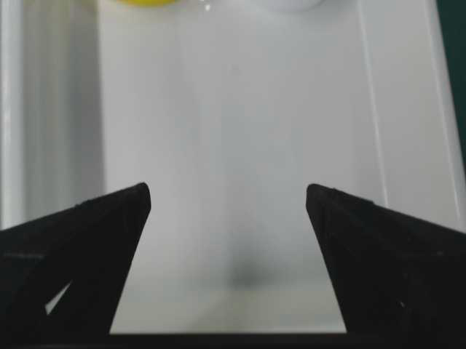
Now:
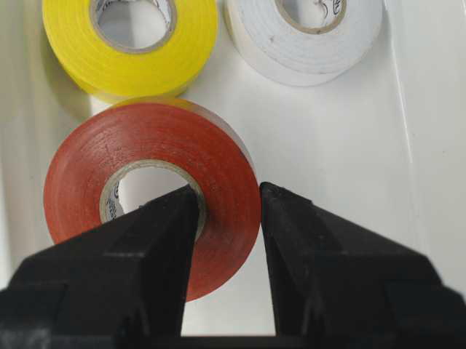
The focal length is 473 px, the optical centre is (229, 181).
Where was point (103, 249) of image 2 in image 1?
on the gripper
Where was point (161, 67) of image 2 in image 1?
out of view
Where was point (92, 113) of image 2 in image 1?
[102, 3]
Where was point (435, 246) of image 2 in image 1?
[390, 154]
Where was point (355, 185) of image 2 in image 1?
[323, 96]
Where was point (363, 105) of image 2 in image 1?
[333, 33]
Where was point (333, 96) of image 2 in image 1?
[308, 22]
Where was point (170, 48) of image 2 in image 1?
out of view
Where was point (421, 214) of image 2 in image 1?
[379, 128]
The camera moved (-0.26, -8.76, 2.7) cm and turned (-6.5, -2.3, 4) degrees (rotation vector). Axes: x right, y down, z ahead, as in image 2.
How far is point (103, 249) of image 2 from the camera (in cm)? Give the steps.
In image 1: it moves with the camera, so can't triangulate
Depth by eye ≈ 8.9 cm
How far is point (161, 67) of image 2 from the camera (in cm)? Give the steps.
In image 1: out of view, so can't triangulate
Depth by eye ≈ 20.2 cm
